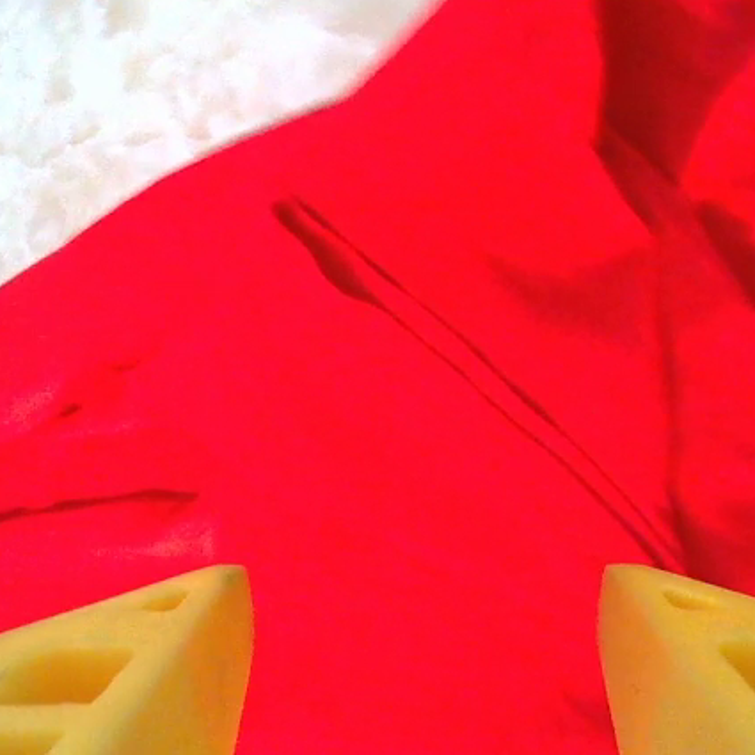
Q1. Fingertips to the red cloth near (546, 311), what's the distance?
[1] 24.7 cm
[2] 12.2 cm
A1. 2

